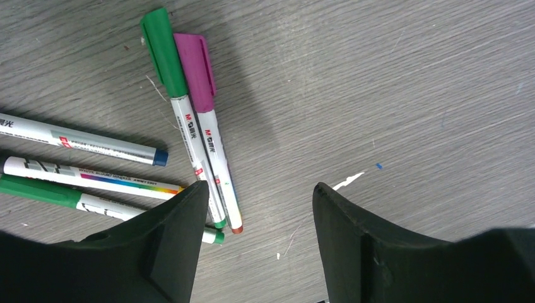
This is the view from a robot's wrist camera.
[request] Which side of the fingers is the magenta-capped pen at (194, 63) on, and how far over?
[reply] 3.2 cm left
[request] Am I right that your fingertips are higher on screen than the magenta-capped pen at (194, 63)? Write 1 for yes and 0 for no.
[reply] 0
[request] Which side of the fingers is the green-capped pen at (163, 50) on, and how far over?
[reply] 4.6 cm left
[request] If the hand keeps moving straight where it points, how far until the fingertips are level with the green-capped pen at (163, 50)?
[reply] 4.2 cm
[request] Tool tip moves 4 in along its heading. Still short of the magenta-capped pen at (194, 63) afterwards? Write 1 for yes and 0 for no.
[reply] 0
